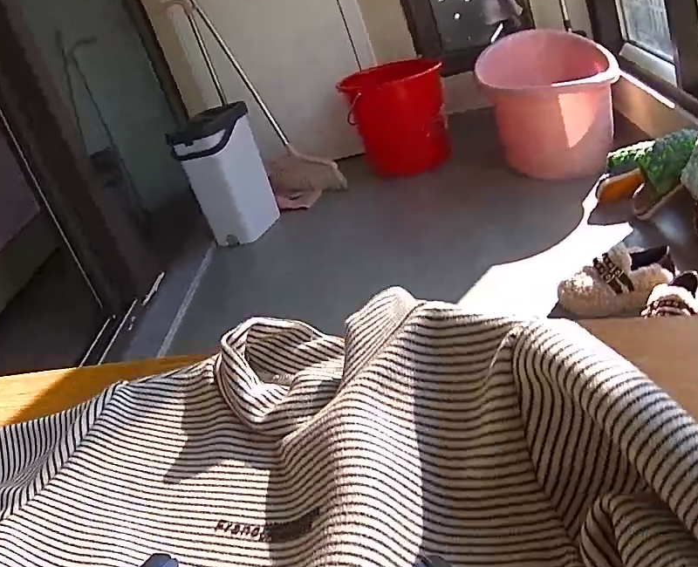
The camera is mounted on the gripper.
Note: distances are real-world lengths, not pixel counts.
A straight line from the spot at pixel (178, 262) to the spot at pixel (87, 180) would be 18.1 in long.
The camera sees the spot at pixel (344, 547) at a depth of 7.8 in.
The spot at pixel (383, 462) lies at roughly 9.0 in from the camera.
Looking through the camera, the spot at pixel (178, 262) is about 74.6 in away.
The spot at pixel (476, 452) and the spot at pixel (344, 547) are 2.4 in apart.
Of the spot at pixel (87, 180) and the spot at pixel (489, 406), the one sitting further away is the spot at pixel (87, 180).
The spot at pixel (489, 406) and the spot at pixel (383, 462) are 1.7 in apart.
